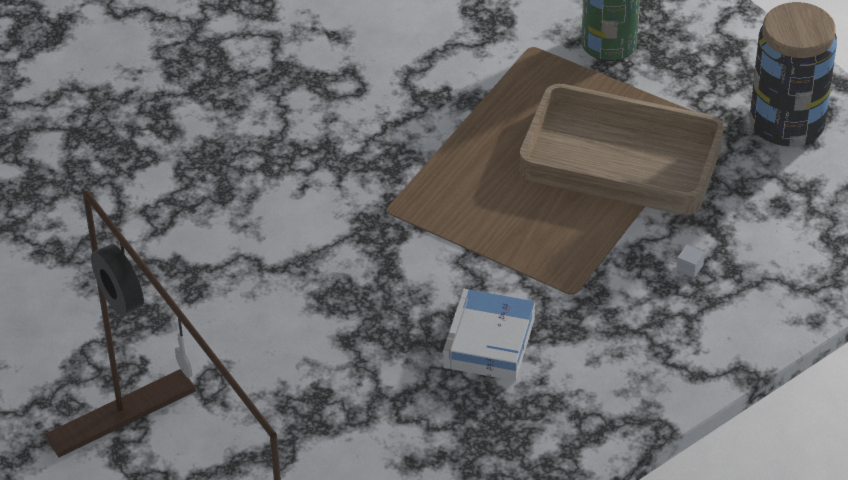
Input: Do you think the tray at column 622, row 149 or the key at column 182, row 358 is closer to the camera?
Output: I'd say the key.
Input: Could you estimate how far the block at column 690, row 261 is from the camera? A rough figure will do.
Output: 2.7 m.
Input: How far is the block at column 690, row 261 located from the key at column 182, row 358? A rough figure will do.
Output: 0.7 m or so.
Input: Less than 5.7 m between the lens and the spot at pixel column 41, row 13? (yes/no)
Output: yes
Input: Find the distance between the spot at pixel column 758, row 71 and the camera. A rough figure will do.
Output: Maybe 2.8 m.
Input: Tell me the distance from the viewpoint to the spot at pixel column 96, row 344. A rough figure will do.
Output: 2.7 m, roughly.
